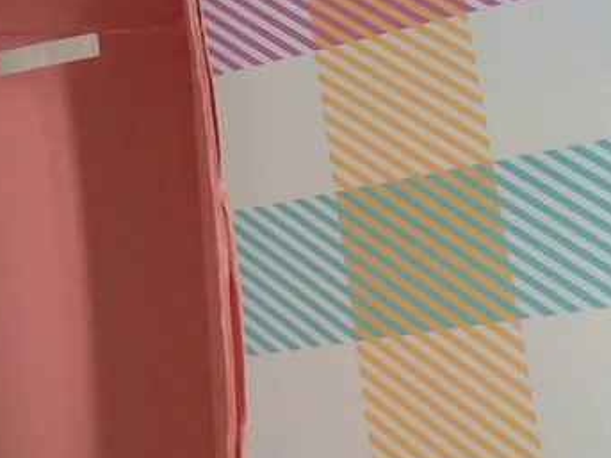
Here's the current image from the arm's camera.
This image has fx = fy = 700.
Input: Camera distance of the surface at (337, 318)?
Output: ~0.392 m
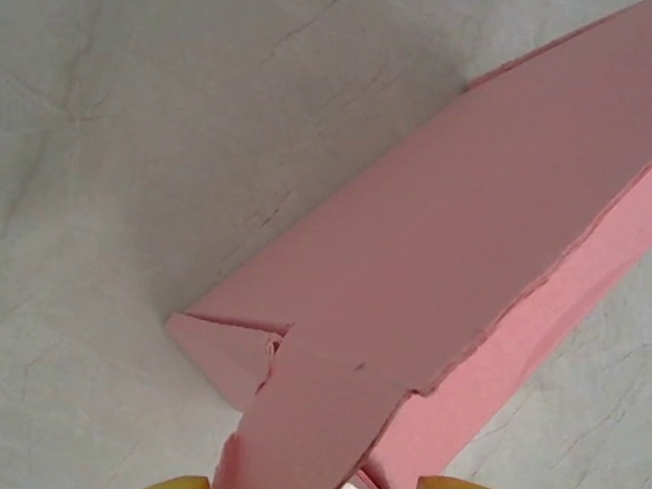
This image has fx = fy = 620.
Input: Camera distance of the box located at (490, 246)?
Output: ~0.094 m
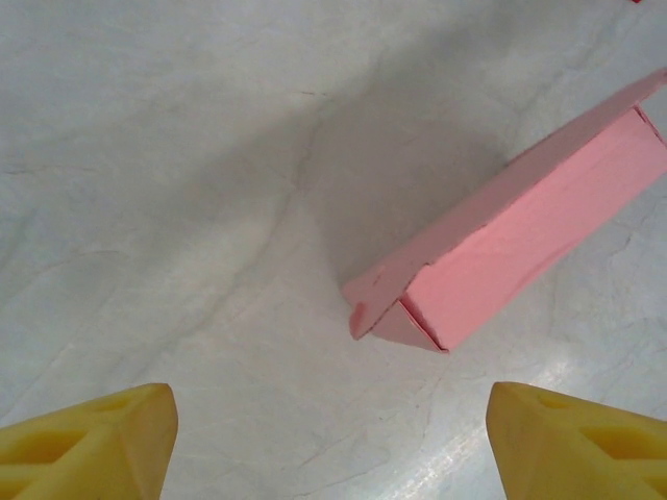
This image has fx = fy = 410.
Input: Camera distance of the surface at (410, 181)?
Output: ~0.282 m
